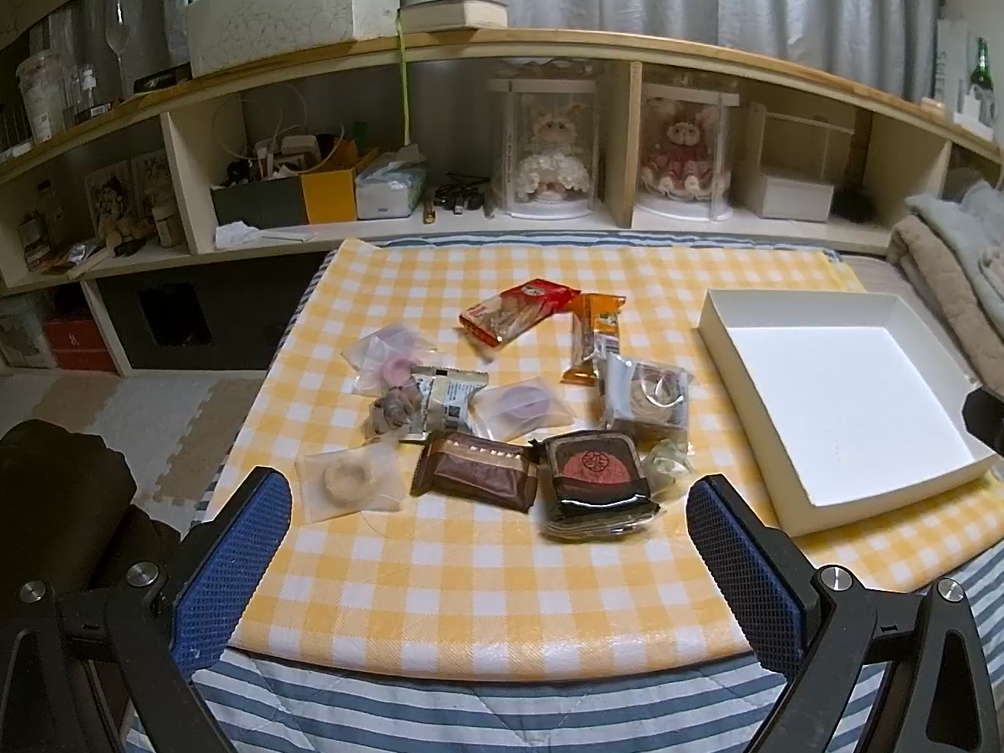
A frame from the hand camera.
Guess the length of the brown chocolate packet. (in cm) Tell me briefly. close to 8.6 centimetres
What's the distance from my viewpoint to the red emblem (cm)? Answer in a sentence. It's 31.9 centimetres away.
